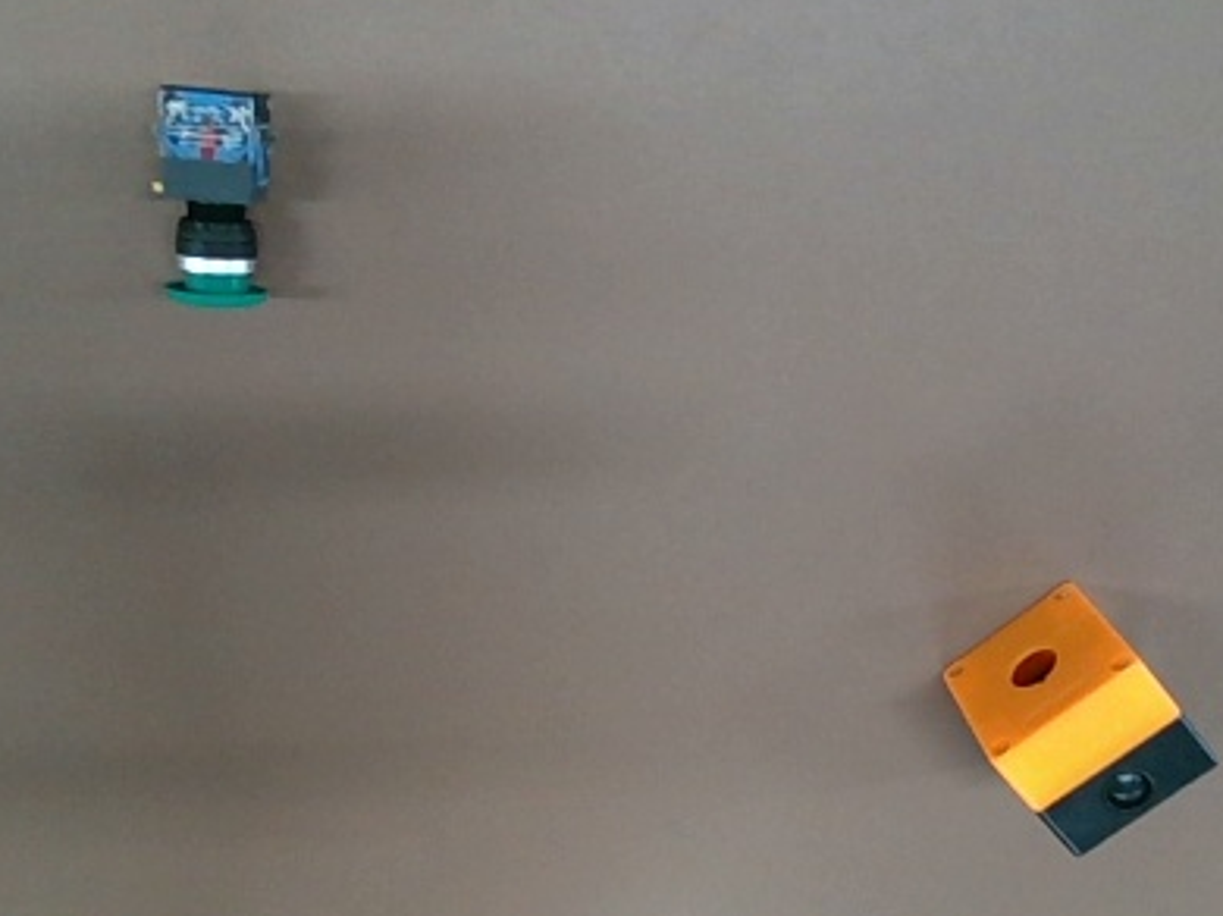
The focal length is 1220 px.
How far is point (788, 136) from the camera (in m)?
0.47
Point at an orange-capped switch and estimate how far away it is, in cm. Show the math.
Position in the image: (1077, 723)
Opposite edges: (1008, 626), (1141, 812)
Apparent span = sqrt((1141 - 1008)^2 + (812 - 626)^2) = 229 px
Physical span: about 9.4 cm
Distance from the camera = focal length * physical span / apparent span = 1220 * 9.4 / 229 = 50.1 cm
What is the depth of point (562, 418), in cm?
50.5
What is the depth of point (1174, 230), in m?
0.48
